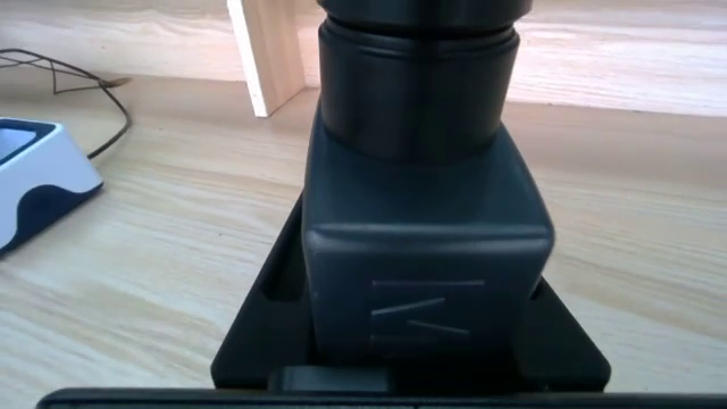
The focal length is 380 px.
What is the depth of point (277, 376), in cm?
6.5
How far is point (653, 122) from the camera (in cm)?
36.4
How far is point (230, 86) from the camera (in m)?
0.541
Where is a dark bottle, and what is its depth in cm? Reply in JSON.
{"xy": [427, 226], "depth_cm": 5.7}
